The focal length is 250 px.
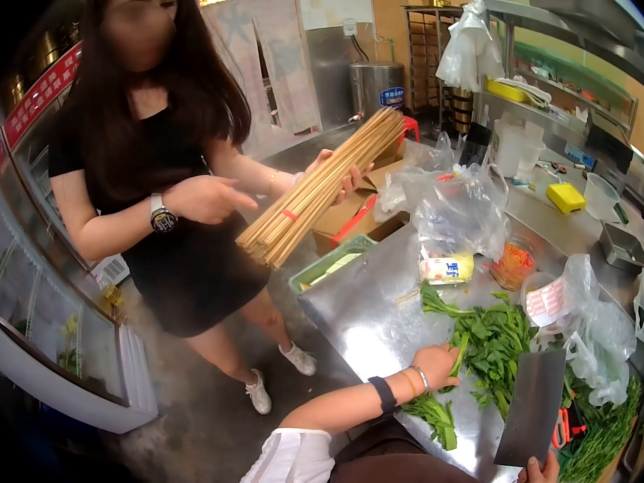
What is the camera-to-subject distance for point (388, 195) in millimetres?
1323

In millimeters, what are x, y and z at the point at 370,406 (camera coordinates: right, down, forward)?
(72, 263, 323)

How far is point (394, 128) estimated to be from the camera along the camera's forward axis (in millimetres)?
449

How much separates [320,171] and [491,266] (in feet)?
1.82

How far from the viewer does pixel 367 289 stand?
61.2cm

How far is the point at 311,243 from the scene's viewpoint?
1611 mm

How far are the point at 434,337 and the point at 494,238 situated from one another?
28.2 cm

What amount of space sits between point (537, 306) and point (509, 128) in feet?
1.74

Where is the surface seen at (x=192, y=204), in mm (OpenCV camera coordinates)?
(-208, -59, 352)

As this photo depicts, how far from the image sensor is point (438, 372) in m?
0.36

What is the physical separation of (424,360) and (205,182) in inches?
18.91

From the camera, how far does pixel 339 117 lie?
9.666ft

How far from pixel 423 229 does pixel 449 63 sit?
0.46 m

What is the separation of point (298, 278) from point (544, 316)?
2.789 ft

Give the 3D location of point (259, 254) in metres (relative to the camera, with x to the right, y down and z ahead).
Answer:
(-0.093, 0.018, 0.359)

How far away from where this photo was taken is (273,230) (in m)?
0.35

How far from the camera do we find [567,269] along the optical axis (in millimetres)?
343

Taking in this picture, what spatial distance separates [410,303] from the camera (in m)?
0.57
